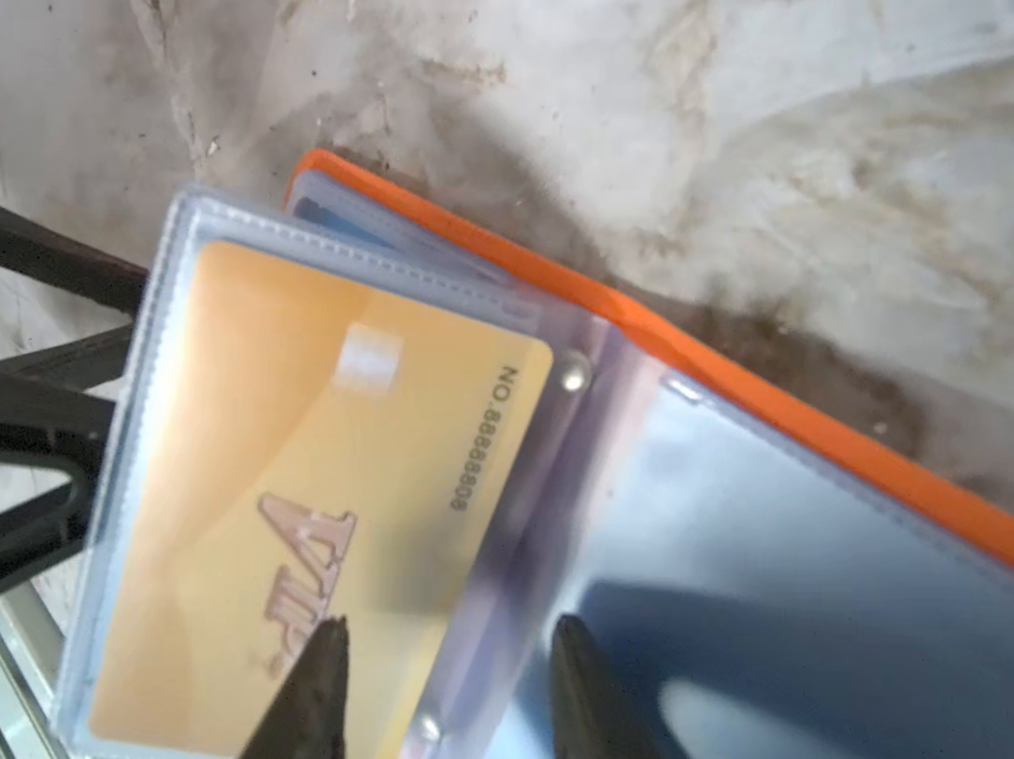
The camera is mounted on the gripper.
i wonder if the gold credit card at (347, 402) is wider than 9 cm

no

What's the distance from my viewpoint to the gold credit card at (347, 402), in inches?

3.5 in

